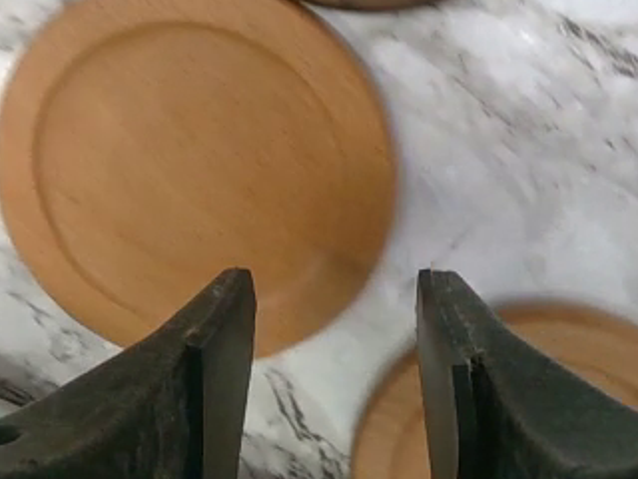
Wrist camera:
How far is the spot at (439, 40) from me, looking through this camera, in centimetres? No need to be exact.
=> Estimated at 16 cm.
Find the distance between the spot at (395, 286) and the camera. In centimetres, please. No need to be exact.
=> 19 cm, roughly.
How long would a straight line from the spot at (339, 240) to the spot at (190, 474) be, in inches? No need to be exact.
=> My estimate is 4 in.
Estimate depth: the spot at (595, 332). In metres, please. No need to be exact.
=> It's about 0.18 m away.
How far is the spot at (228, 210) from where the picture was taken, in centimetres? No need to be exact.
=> 18 cm from the camera.
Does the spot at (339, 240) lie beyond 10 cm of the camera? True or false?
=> True
